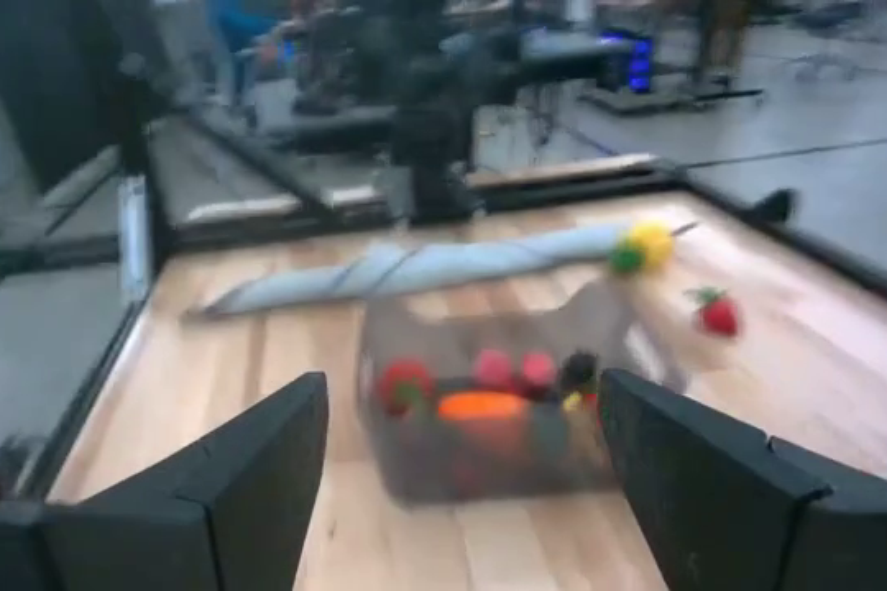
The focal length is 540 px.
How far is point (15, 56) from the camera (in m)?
2.95
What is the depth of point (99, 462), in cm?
39.1
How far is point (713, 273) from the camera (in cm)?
56.1
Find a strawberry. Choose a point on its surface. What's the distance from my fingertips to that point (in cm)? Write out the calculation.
Where the fingertips would meet: pixel (465, 389), depth ≈ 10.9 cm
Strawberry: pixel (716, 312), depth ≈ 46.6 cm
Forward = object depth − fingertip depth = 46.6 − 10.9 = 35.7 cm
Right of the fingertips ≈ 25.6 cm
Down from the fingertips ≈ -0.6 cm
Total distance = √(forward² + right² + down²) = √(35.7² + 25.6² + (-0.6)²) = 43.9 cm
